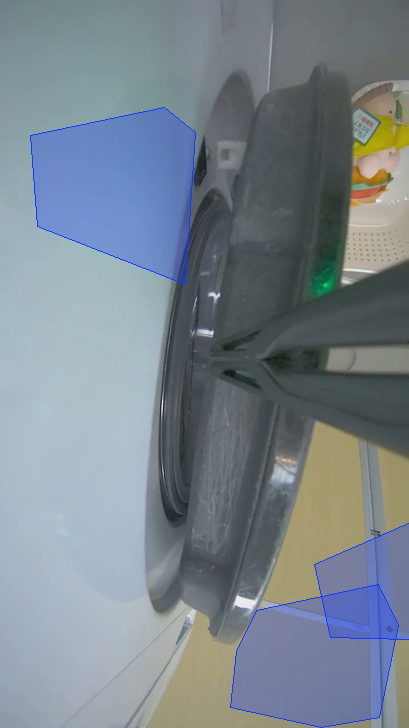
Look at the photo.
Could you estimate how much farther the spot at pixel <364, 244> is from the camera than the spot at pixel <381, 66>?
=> around 18.6 cm
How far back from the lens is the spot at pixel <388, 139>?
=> around 41.8 cm
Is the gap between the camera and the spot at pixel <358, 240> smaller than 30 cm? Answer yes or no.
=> no
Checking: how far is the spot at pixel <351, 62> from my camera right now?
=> around 41.8 cm
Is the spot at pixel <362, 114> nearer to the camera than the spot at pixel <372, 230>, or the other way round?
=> the spot at pixel <362, 114>
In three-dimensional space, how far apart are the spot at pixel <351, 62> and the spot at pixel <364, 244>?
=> around 31.0 cm
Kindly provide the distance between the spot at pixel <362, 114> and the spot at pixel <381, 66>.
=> around 12.3 cm
